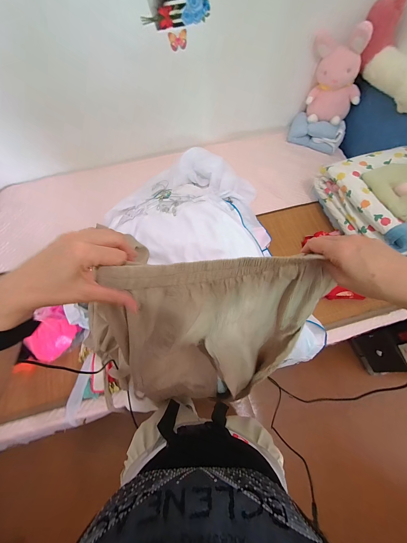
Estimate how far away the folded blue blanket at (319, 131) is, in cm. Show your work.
Edge pixels: (289, 126), (343, 139)
Actual size ≈ 30.4 cm
Size in pixels = sqrt((343 - 289)^2 + (139 - 126)^2) = 56 px
Focal length ≈ 220 px
Distance = focal length * actual size / size in pixels = 220 * 30.4 / 56 = 119.4 cm
